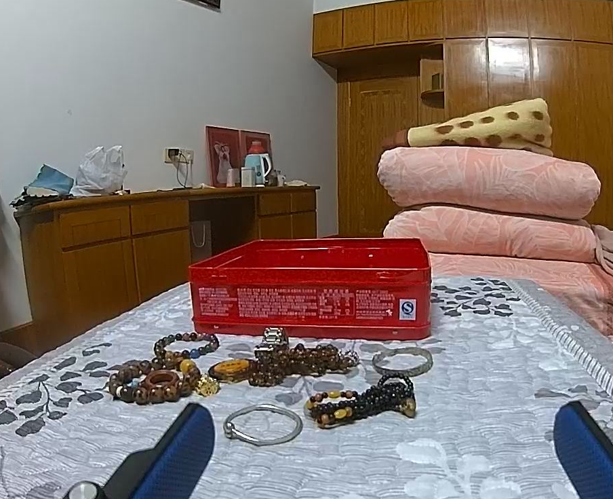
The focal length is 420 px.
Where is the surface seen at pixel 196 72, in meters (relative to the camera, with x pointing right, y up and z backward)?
(-0.798, 1.221, -2.660)

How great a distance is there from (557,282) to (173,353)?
84.9 cm

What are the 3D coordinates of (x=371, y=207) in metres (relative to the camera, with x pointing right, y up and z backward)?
(0.676, 0.444, -4.325)

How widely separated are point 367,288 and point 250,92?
3.132 metres

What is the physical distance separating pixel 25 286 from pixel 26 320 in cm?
16.6

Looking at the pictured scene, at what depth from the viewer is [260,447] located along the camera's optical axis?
218mm

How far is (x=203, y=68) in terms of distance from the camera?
2.702 metres

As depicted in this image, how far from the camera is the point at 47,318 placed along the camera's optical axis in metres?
1.640

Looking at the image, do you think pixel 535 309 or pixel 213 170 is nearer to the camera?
pixel 535 309

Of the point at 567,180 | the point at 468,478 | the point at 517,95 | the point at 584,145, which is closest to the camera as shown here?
the point at 468,478

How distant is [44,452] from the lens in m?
0.198

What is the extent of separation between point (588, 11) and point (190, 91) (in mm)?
3306

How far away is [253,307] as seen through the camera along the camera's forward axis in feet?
1.329

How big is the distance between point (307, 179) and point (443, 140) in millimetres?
2861

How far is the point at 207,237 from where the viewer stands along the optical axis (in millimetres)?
2286

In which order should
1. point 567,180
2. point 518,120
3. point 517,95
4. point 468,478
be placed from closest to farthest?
point 468,478 < point 567,180 < point 518,120 < point 517,95

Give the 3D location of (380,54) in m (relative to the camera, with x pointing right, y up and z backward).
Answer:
(0.656, 1.945, -3.782)

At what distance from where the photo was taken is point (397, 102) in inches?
159.56

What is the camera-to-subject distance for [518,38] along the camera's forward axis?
2.939 m

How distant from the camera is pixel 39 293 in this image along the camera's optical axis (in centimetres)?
164.7

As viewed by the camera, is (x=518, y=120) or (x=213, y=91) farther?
(x=213, y=91)

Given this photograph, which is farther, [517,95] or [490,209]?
[517,95]

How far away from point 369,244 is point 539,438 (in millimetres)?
425
